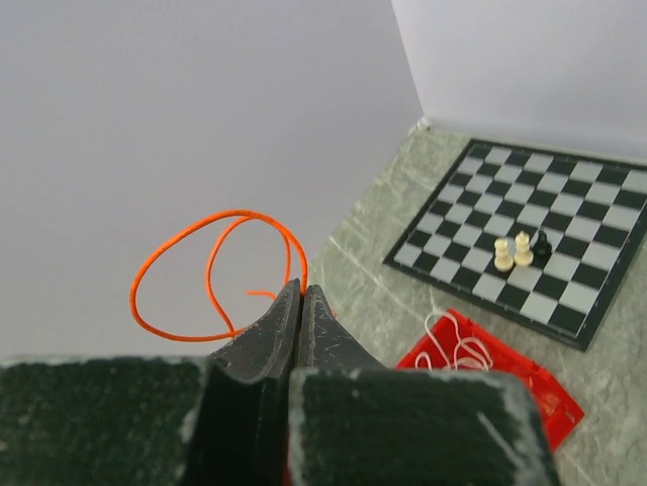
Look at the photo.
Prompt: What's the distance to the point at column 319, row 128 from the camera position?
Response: 704 mm

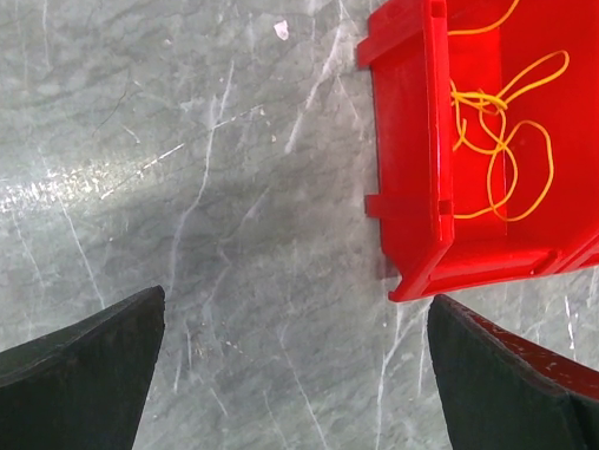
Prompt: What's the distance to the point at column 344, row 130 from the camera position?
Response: 284 mm

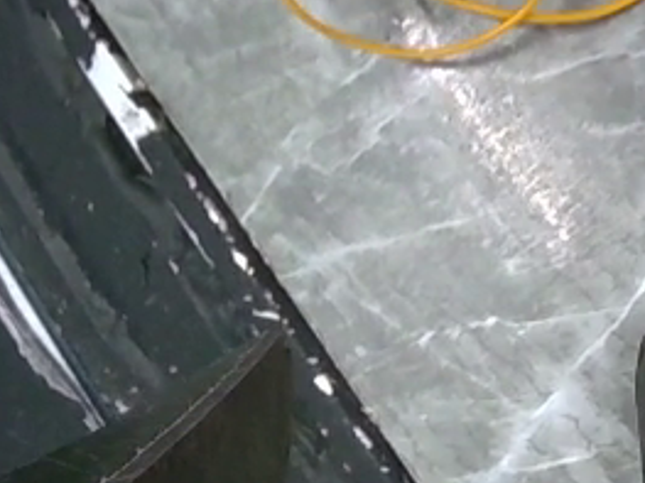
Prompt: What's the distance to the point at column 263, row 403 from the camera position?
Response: 132 mm

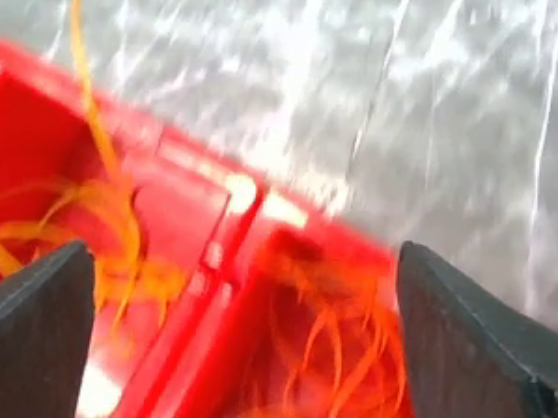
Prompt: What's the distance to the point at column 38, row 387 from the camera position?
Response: 114 mm

